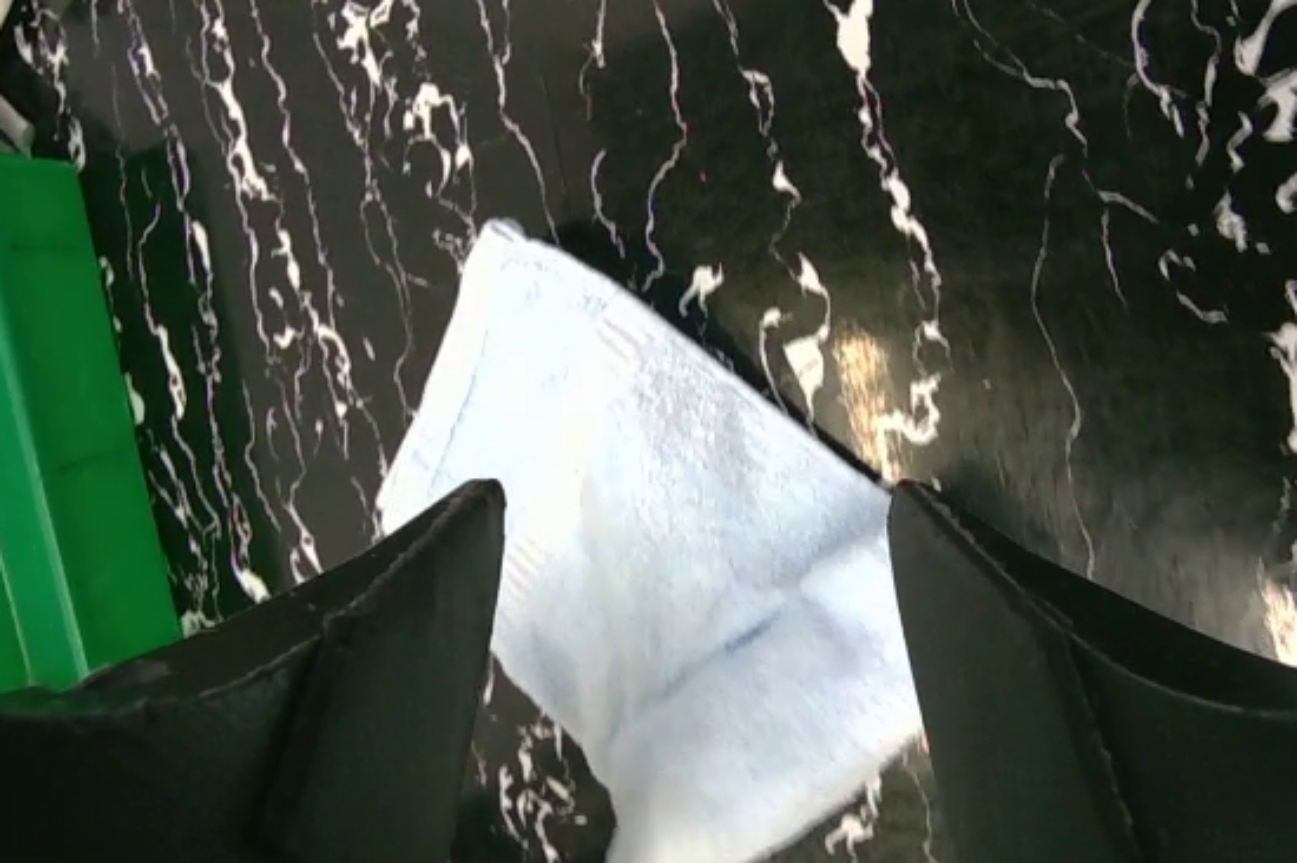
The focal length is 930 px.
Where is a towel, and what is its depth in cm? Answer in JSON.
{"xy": [699, 616], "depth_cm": 33.8}
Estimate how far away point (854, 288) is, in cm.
30.6
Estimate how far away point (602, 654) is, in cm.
36.5
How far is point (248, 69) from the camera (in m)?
0.441
